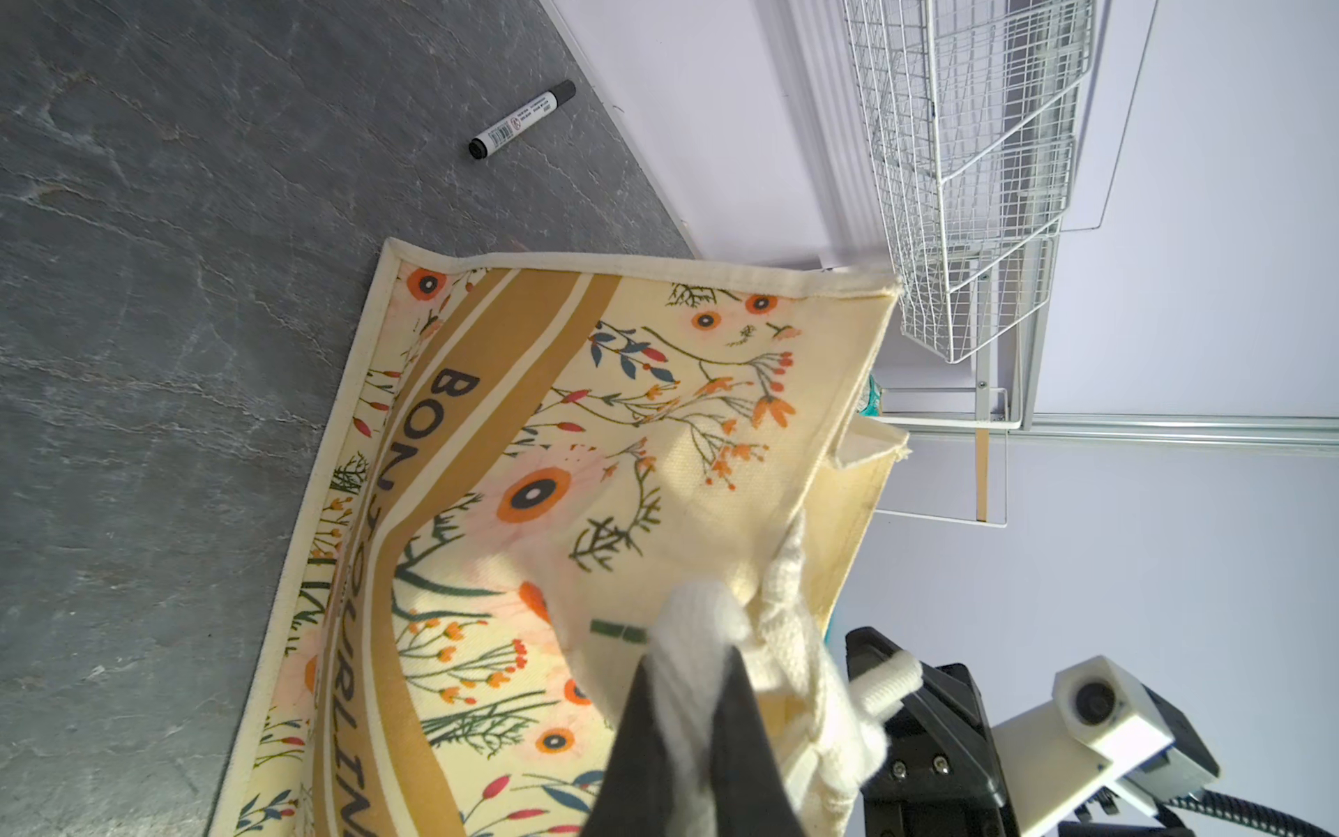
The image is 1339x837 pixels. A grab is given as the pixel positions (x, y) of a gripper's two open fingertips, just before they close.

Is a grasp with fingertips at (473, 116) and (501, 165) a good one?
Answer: No

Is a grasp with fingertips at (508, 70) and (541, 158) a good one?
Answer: Yes

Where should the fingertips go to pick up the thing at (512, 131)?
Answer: [[512, 92], [536, 139]]

